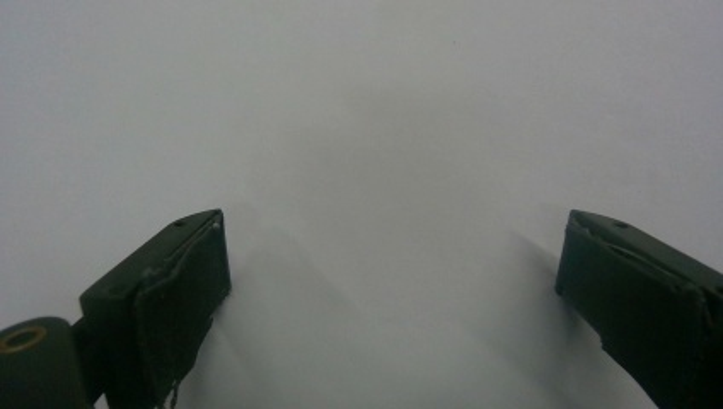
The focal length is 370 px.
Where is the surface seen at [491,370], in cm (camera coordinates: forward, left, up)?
(9.1, -3.2, -4.1)

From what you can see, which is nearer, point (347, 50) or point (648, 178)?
point (648, 178)

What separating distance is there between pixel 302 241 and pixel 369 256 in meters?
0.02

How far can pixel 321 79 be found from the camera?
13.5 cm

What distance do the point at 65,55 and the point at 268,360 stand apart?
5.58 inches

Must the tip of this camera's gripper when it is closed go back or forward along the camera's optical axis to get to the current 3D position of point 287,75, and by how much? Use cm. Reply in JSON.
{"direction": "forward", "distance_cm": 2.3}

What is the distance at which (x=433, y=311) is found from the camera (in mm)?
98

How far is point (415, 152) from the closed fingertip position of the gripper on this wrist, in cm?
2.6

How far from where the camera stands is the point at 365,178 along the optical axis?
0.378 ft

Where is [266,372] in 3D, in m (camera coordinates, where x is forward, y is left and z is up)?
(0.093, 0.024, -0.042)

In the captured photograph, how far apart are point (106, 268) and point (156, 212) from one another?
0.066 ft

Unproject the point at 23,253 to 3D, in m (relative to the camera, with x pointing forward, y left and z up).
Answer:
(0.105, 0.097, -0.014)

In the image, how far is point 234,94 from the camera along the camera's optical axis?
132 millimetres

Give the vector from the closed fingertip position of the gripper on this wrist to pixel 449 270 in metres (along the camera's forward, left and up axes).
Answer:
(-0.010, -0.016, -0.012)

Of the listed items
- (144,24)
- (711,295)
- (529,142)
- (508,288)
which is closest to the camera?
(711,295)

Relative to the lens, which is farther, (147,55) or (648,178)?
(147,55)

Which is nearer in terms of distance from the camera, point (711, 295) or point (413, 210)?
point (711, 295)

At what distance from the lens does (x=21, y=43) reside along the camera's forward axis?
0.478 feet

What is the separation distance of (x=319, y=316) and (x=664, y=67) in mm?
153

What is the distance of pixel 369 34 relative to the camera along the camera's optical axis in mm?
146

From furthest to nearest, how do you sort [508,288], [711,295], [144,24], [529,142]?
[144,24], [529,142], [508,288], [711,295]

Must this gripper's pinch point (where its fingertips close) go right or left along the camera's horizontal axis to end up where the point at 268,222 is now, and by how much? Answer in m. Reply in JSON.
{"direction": "left", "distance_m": 0.036}

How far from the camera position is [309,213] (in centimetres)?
11.0

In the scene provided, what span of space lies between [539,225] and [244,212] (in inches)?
3.41

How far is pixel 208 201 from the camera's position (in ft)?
0.37

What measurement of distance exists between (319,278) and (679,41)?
0.17 metres

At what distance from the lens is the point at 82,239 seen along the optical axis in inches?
4.24
